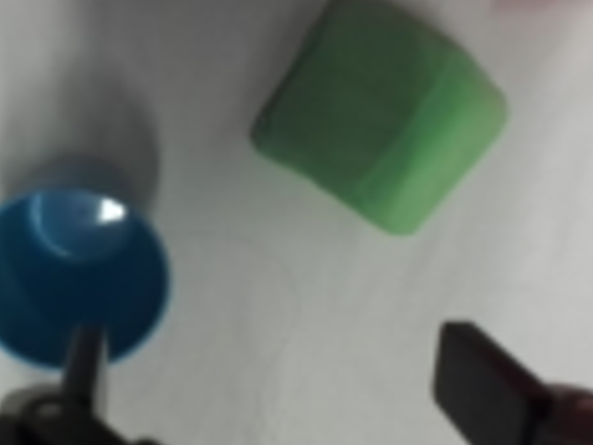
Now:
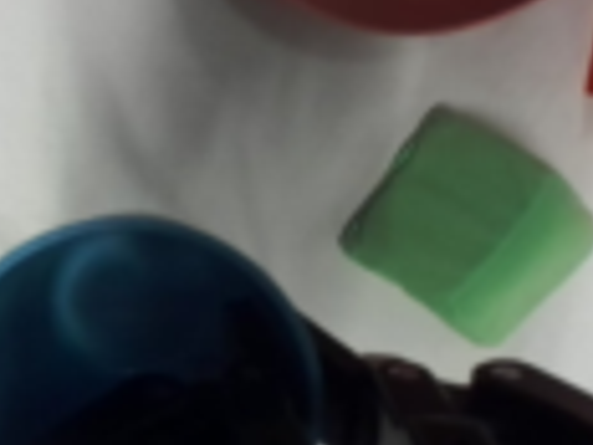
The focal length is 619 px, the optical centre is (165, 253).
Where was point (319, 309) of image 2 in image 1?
[230, 204]
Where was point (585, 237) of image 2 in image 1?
[493, 115]
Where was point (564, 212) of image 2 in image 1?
[470, 90]
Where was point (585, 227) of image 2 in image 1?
[492, 104]
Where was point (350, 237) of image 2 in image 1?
[259, 132]
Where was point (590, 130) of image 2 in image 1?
[500, 2]
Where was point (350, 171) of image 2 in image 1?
[257, 62]
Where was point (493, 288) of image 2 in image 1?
[401, 174]
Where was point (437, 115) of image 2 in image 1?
out of view
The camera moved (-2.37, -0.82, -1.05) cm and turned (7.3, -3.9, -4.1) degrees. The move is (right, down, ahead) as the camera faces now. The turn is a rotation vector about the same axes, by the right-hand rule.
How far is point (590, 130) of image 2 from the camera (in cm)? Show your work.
Same point in image 1: (500, 2)
Lens distortion: small
With the camera's turn undone = (500, 2) rotated by (-7.3, 3.9, 4.1) degrees = (556, 107)
Disparity in x = 556 - 590 = -34 px
Pixels from centre = 556 - 165 = 391 px
Depth = (focal length · move right - pixels from centre · move ahead) / disparity = (619 · (-2.37) - 391 · (-1.05)) / (-34) = (-1467.03 - (-410.55)) / (-34) = -1056.48 / (-34) = 31.1 cm
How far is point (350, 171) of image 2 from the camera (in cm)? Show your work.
Same point in image 1: (257, 62)
Lens distortion: small
With the camera's turn undone = (257, 62) rotated by (-7.3, 3.9, 4.1) degrees = (308, 152)
Disparity in x = 308 - 350 = -42 px
Pixels from centre = 308 - 165 = 143 px
Depth = (focal length · move right - pixels from centre · move ahead) / disparity = (619 · (-2.37) - 143 · (-1.05)) / (-42) = (-1467.03 - (-150.15)) / (-42) = -1316.88 / (-42) = 31.4 cm
